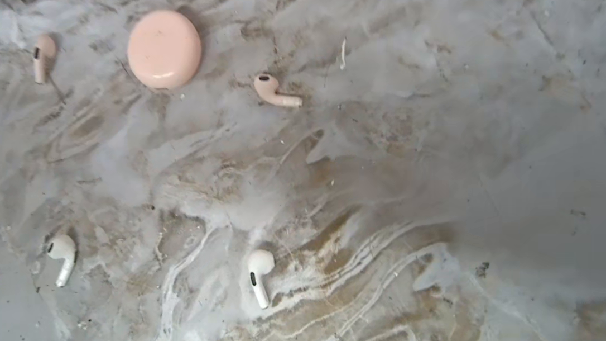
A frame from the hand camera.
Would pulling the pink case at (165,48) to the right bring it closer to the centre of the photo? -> yes
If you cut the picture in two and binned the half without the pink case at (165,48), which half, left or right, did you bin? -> right
